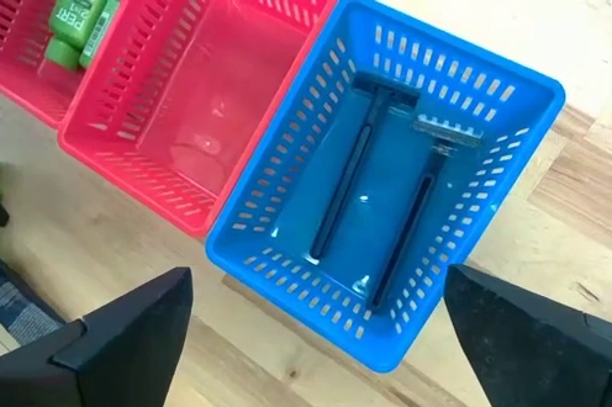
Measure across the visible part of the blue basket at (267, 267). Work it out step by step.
Physical size ≈ 15.1 cm
Edge pixels: (290, 314), (459, 40)
Apparent size = √((459 − 290)² + (314 − 40)²) = 322 px
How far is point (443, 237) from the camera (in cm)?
22.0
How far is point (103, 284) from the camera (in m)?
0.30
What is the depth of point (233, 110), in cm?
27.0
